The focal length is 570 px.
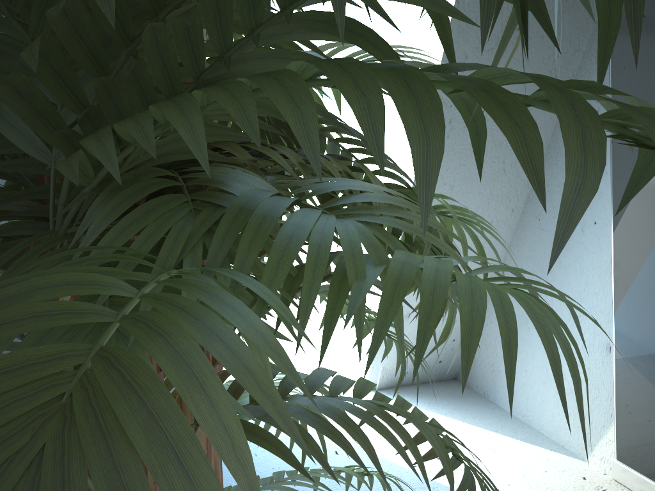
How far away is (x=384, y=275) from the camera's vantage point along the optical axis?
0.95ft

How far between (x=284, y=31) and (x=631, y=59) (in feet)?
4.88

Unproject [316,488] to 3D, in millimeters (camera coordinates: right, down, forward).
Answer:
(-13, 279, 651)

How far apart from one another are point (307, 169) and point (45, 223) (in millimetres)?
218

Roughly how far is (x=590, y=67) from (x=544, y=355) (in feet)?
3.08

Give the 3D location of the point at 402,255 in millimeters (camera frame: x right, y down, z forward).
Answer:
(39, 5, 295)

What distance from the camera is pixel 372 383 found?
1.75ft

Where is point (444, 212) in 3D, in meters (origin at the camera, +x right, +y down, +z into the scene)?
(0.13, -0.04, 0.64)

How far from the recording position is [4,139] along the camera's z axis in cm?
39

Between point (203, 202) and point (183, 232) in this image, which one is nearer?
point (183, 232)

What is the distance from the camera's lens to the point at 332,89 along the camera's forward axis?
2.21 feet

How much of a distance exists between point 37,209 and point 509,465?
5.53 feet

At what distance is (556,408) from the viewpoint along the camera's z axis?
74.0 inches

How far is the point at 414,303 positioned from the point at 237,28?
6.38 ft

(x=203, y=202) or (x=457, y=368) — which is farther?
(x=457, y=368)

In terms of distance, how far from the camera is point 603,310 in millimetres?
1632

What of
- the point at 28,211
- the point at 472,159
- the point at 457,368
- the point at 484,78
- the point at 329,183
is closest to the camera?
the point at 484,78

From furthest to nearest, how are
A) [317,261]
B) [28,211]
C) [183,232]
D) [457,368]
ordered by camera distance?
[457,368], [28,211], [183,232], [317,261]

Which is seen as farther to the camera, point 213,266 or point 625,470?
point 625,470

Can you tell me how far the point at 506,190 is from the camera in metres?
1.93

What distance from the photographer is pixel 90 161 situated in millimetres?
324

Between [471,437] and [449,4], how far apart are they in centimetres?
193

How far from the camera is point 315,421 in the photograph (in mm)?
415
